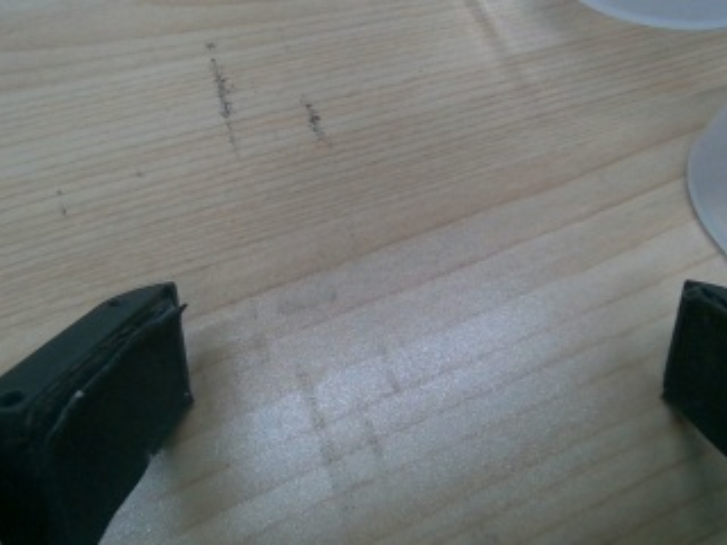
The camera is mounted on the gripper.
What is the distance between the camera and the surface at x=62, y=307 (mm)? around 107 millimetres
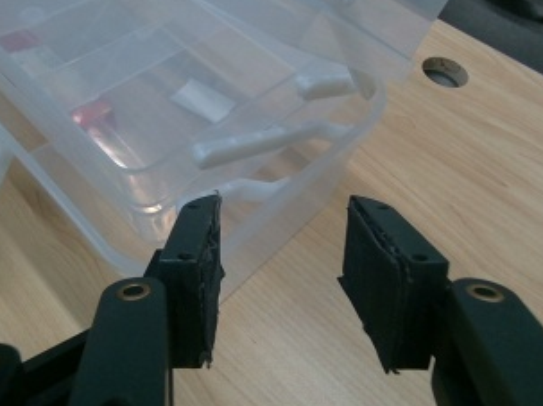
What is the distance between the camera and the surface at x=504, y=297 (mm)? around 70 millimetres
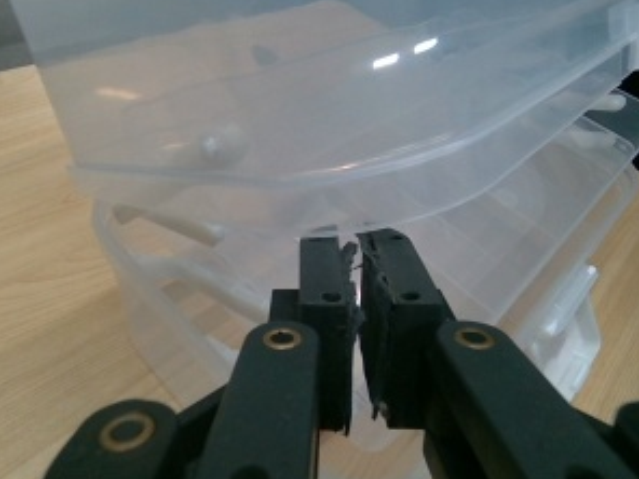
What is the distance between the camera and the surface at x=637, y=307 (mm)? around 391 millimetres
